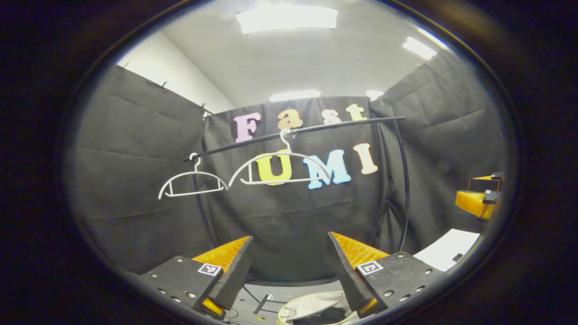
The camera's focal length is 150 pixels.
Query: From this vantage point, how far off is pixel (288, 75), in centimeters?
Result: Pixel (288, 75) sits about 219.6 centimeters away.
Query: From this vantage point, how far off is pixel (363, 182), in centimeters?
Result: Pixel (363, 182) sits about 105.4 centimeters away.
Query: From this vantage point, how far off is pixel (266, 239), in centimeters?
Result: Pixel (266, 239) sits about 99.2 centimeters away.
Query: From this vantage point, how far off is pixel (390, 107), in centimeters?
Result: Pixel (390, 107) sits about 114.9 centimeters away.
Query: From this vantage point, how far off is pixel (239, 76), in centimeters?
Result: Pixel (239, 76) sits about 201.1 centimeters away.
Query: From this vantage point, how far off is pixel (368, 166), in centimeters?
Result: Pixel (368, 166) sits about 107.3 centimeters away.
